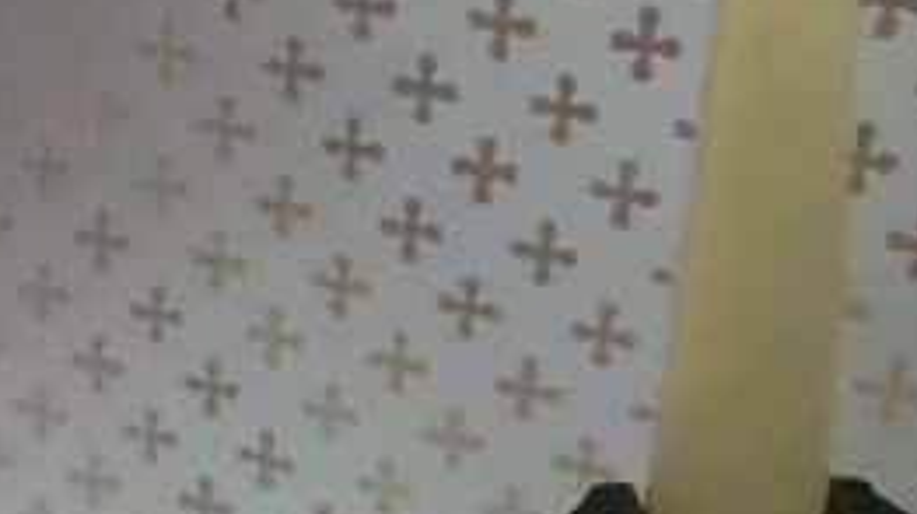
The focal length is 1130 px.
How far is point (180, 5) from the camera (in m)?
0.129
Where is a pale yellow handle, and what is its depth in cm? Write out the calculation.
Pixel: (740, 452)
Edge pixels: (656, 446), (826, 460)
Size in the image = √((826 - 656)² + (460 - 446)²) = 171 px
Actual size ≈ 1.5 cm
Distance from the camera = focal length · actual size / size in the image = 1130 · 1.5 / 171 = 9.9 cm
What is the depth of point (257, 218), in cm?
13.3
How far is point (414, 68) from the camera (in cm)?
12.5
